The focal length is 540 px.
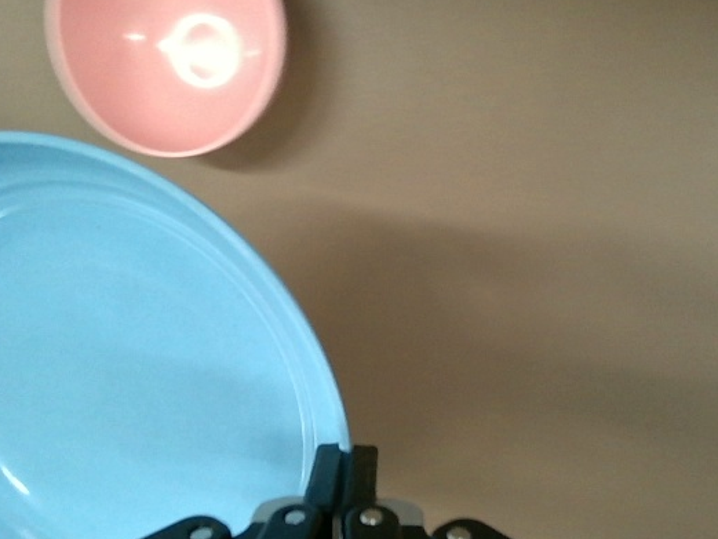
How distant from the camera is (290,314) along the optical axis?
0.169 metres

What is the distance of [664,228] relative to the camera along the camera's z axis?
1.096 feet

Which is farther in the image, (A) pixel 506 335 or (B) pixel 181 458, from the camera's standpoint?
(A) pixel 506 335

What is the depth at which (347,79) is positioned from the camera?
347 mm

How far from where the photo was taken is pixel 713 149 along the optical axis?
1.052 ft

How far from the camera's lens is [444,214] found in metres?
0.354

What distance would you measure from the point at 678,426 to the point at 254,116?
0.352 metres

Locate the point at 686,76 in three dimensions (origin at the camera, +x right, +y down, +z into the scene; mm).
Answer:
(199, -117, 315)

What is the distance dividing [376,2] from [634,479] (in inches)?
14.72

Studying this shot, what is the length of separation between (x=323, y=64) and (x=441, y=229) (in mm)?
131

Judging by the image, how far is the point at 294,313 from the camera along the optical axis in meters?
0.168

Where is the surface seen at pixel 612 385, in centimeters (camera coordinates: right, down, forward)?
(17.7, 8.1, 36.0)

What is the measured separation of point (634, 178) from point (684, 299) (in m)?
0.089

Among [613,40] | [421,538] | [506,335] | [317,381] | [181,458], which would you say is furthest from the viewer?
[506,335]

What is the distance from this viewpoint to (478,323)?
14.34 inches

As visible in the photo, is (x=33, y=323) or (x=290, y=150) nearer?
(x=33, y=323)

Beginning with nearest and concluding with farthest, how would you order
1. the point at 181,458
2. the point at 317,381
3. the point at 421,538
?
the point at 421,538, the point at 317,381, the point at 181,458

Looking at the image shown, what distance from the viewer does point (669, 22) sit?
310 millimetres

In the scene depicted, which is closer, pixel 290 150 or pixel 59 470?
pixel 59 470

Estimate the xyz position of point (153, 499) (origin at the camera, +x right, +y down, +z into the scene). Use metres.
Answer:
(-0.079, 0.089, 0.206)

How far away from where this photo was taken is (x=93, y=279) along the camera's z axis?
19.1 cm

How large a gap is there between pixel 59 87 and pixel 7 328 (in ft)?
0.791

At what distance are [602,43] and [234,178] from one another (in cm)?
25.1
